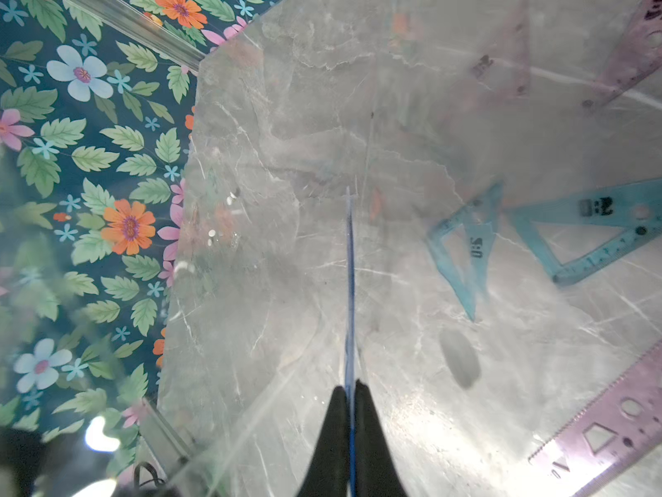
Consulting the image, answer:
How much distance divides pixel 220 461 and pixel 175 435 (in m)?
0.169

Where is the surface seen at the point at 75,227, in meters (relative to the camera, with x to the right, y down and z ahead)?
(-0.496, -0.039, 0.562)

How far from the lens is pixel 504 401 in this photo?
0.201m

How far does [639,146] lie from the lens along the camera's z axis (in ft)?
0.536

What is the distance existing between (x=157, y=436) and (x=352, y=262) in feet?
1.930

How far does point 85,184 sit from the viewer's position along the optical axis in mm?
566

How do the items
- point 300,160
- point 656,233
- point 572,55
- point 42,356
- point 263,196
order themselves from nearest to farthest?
point 656,233 < point 572,55 < point 300,160 < point 263,196 < point 42,356

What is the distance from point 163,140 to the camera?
655mm

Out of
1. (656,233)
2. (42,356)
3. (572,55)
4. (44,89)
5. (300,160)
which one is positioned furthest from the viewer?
(42,356)

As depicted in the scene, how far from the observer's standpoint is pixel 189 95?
0.685 m

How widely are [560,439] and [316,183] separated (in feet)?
1.017

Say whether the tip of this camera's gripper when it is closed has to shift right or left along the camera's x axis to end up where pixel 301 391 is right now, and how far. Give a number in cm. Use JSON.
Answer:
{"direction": "left", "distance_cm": 3.9}

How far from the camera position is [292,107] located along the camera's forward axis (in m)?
0.399

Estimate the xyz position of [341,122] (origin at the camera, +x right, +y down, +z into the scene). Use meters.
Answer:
(0.014, -0.142, 0.333)

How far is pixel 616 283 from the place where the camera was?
6.55 inches

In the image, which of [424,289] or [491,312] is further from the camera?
[424,289]

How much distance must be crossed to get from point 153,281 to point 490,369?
70.1 cm

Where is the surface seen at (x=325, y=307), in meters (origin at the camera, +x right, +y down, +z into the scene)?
(-0.005, 0.064, 0.324)

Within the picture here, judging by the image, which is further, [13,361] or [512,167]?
[13,361]

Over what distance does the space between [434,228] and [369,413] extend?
196 mm

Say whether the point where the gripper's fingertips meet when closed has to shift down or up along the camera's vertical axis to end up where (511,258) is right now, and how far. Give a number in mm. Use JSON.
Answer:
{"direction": "up", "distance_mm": 42}

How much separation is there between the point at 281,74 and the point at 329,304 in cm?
33.3

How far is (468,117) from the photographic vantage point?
0.234 m

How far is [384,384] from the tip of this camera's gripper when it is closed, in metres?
0.189

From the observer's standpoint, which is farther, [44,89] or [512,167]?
[44,89]

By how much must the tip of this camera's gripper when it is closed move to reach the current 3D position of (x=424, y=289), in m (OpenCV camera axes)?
(0.080, -0.014, 0.151)

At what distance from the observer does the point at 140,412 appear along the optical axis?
667 mm
